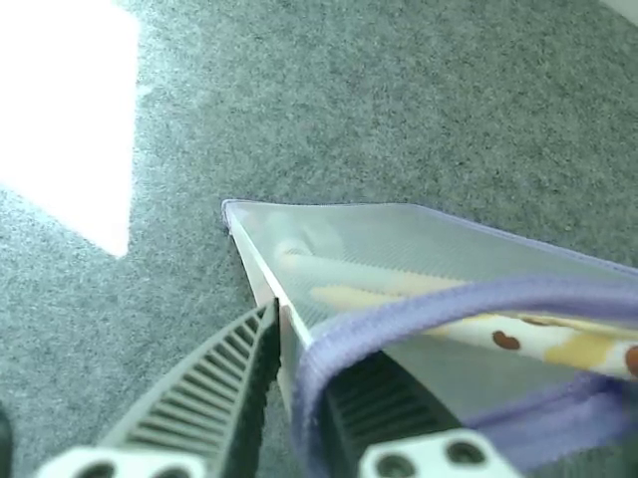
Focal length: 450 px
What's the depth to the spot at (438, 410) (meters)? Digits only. 0.088
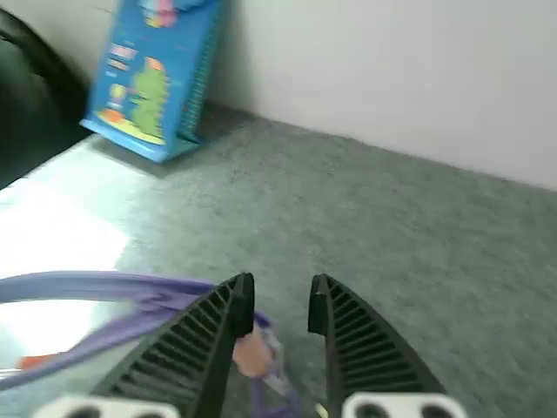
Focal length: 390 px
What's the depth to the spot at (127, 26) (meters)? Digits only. 0.570
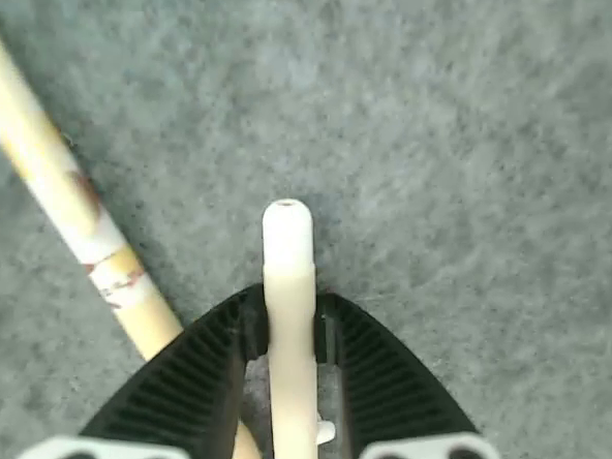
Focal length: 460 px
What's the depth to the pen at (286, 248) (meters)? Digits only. 0.106
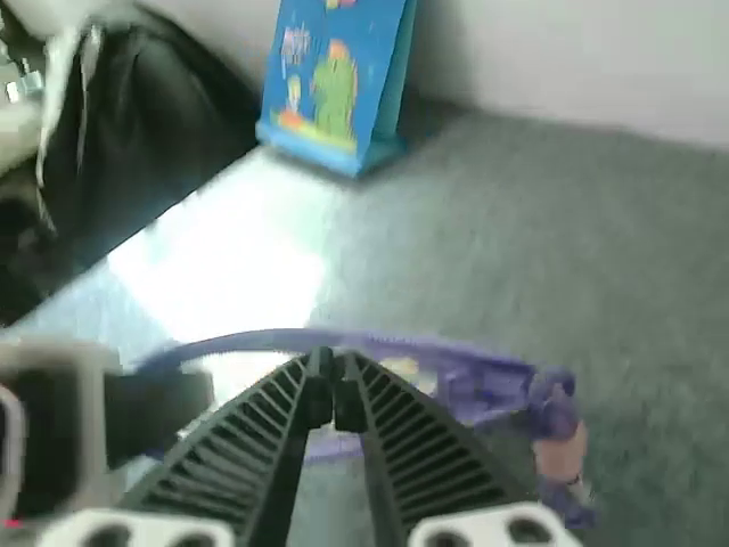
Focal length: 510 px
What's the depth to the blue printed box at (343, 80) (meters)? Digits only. 0.530
